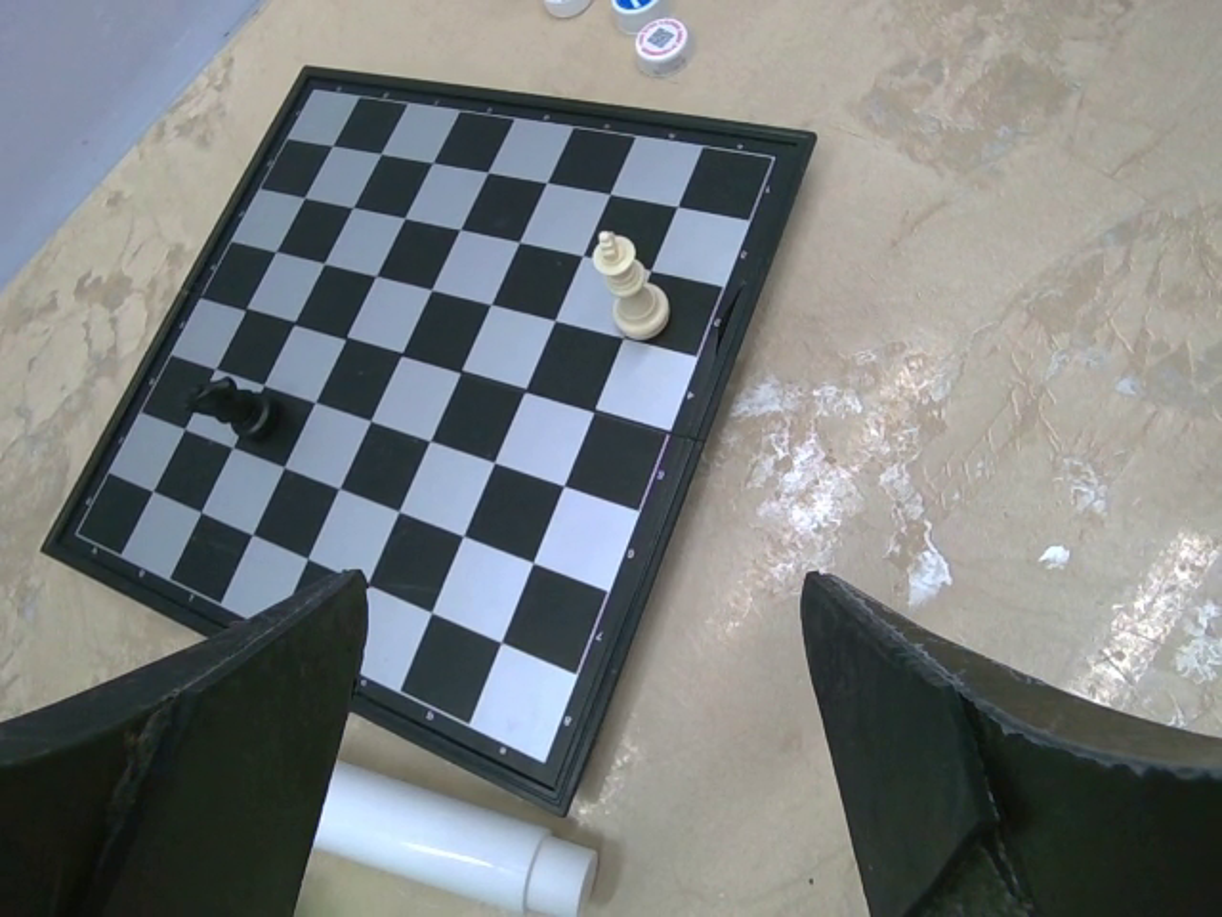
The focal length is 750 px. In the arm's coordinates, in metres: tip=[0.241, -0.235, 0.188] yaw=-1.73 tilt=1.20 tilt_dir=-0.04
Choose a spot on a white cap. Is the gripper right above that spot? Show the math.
White cap: pixel (663, 42)
Where the gripper would land: (717, 662)
Gap right in the image ~ -0.011 m
Gap up in the image ~ 0.318 m
Image right, in the arm's axes = (cos(yaw), sin(yaw)) = (cos(-1.73), sin(-1.73)) = (-0.159, -0.987)
Image up, in the arm's axes = (-sin(yaw), cos(yaw)) = (0.987, -0.159)
Move = gap right * image right + gap up * image up = -0.011 * (-0.159, -0.987) + 0.318 * (0.987, -0.159) = (0.316, -0.040) m
Goal = tip + move = (0.241, -0.235) + (0.316, -0.040) = (0.557, -0.275) m
Length of the move = sqrt(0.316**2 + (-0.040)**2) = 0.319 m
Lined up (within 0.02 m)? 0.319 >= 0.02, so no
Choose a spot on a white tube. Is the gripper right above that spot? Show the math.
White tube: pixel (392, 826)
Where the gripper would land: (717, 662)
Gap right in the image ~ -0.125 m
Gap up in the image ~ -0.062 m
Image right, in the arm's axes = (cos(yaw), sin(yaw)) = (cos(-1.73), sin(-1.73)) = (-0.159, -0.987)
Image up, in the arm's axes = (-sin(yaw), cos(yaw)) = (0.987, -0.159)
Move = gap right * image right + gap up * image up = -0.125 * (-0.159, -0.987) + (-0.062) * (0.987, -0.159) = (-0.041, 0.133) m
Goal = tip + move = (0.241, -0.235) + (-0.041, 0.133) = (0.200, -0.102) m
Length of the move = sqrt((-0.041)**2 + 0.133**2) = 0.139 m
Lined up (within 0.02 m)? 0.139 >= 0.02, so no
